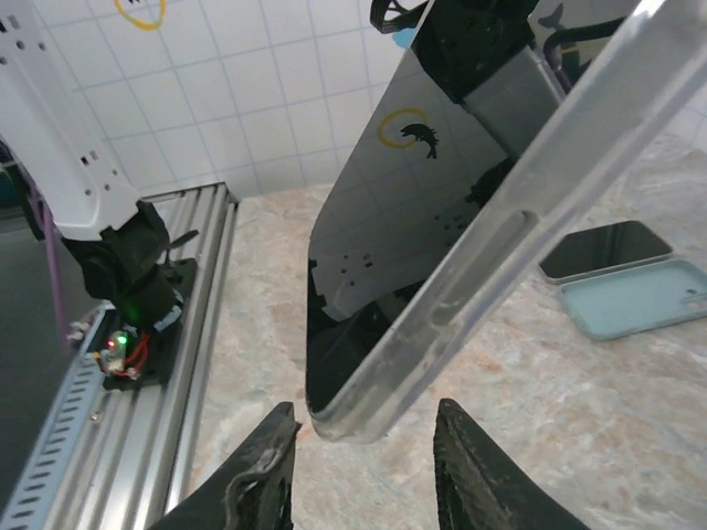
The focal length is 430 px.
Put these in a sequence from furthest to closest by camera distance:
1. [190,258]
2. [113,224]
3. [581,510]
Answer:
[190,258]
[113,224]
[581,510]

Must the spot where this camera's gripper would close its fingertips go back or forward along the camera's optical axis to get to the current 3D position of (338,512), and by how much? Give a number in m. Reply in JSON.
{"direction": "forward", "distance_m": 0.231}

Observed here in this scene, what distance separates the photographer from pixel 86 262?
41.0 centimetres

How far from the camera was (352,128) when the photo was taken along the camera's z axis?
0.724 metres

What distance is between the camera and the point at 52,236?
1.295 ft

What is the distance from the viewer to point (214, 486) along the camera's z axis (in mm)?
60

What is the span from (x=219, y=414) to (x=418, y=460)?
19.0 cm

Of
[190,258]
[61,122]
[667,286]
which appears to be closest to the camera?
[61,122]

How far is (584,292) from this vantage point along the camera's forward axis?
1.491 ft

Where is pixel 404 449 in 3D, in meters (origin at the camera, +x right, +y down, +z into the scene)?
(0.039, 0.153, 0.357)

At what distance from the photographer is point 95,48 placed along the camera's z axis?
0.604 m

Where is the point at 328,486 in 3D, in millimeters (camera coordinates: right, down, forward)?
(-23, 176, 342)

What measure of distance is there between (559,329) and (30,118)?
495mm

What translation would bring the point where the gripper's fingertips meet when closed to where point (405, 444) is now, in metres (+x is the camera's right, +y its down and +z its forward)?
(0.038, 0.115, 0.266)

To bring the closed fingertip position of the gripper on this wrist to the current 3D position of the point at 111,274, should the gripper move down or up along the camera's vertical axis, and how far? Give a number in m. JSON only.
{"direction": "up", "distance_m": 0.026}

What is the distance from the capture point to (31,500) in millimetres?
369

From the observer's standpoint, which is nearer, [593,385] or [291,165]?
[593,385]

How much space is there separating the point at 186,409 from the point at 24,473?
0.481ft

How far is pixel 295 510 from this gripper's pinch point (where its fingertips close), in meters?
0.288

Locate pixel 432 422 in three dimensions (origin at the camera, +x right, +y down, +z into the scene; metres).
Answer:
(0.064, 0.135, 0.372)

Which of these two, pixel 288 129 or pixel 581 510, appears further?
pixel 288 129

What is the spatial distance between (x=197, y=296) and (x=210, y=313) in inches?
1.51

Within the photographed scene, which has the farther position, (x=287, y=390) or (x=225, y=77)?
(x=225, y=77)

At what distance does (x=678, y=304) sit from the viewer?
0.425 metres

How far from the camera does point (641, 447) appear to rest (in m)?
0.331

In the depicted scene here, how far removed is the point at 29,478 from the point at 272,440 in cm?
44.9

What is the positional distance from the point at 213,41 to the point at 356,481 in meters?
0.602
